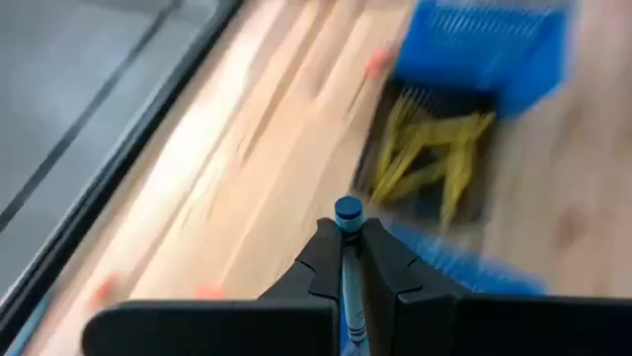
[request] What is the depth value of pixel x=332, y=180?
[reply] 35.3 cm.
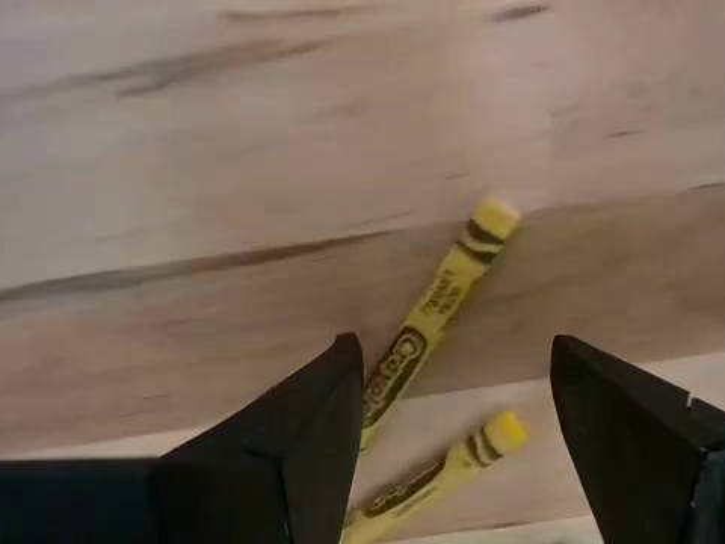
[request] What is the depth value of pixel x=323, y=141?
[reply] 9.5 cm.
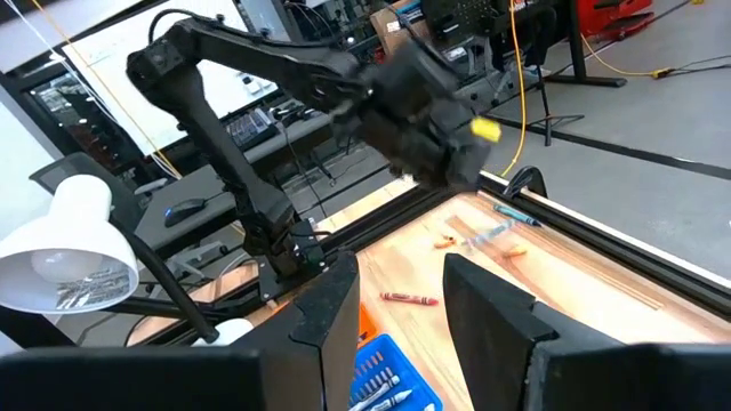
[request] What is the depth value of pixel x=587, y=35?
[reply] 338.1 cm.
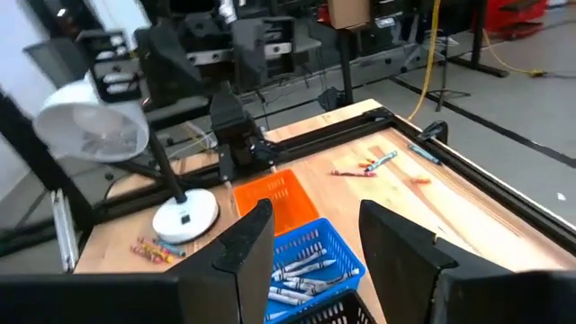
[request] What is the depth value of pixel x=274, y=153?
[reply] 68.6 cm.
